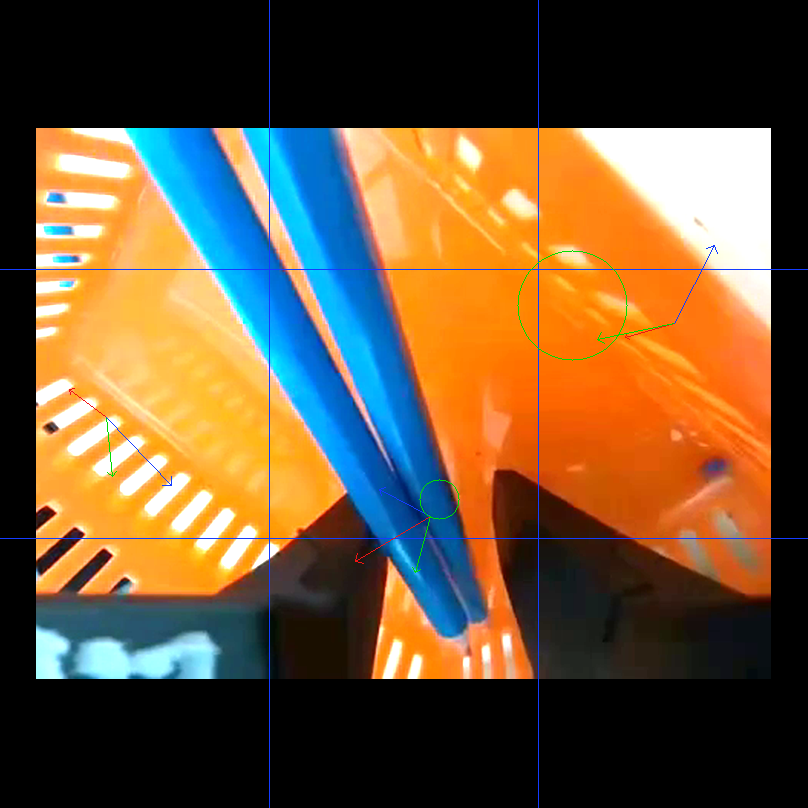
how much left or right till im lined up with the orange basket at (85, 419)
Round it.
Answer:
Left: 11 cm
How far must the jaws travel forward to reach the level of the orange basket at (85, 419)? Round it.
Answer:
5 cm
